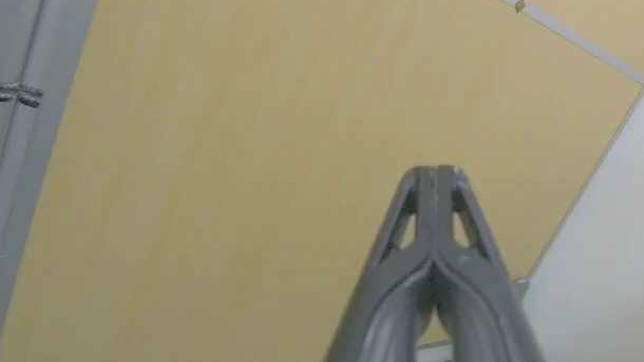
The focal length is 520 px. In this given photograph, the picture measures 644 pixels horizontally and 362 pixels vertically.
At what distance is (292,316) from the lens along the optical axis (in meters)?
0.860

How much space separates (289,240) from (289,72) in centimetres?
24.9

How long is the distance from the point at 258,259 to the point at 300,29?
325mm

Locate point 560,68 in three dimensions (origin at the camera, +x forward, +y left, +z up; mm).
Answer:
(854, -420, 202)

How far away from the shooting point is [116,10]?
541 millimetres

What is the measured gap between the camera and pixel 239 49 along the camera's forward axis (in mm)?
610

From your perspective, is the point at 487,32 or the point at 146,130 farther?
the point at 487,32

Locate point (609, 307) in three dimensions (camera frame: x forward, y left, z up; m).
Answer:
(1.075, -0.643, -0.295)

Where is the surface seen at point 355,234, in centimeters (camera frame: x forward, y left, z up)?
(82.3, -5.3, -8.5)

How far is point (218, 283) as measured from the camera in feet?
2.469

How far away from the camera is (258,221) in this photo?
0.730 metres

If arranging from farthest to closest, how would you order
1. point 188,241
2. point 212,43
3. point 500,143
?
point 500,143 → point 188,241 → point 212,43

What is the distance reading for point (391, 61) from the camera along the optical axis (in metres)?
0.698

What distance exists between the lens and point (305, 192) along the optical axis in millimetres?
741

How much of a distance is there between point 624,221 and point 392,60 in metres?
0.725

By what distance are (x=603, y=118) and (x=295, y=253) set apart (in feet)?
2.290

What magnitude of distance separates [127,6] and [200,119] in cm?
14.2

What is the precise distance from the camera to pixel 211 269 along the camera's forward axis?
2.411ft

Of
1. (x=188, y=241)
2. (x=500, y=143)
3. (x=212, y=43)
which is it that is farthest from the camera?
(x=500, y=143)

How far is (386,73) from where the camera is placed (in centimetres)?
70.4

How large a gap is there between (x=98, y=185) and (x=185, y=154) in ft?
0.300

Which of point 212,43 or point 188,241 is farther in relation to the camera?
point 188,241
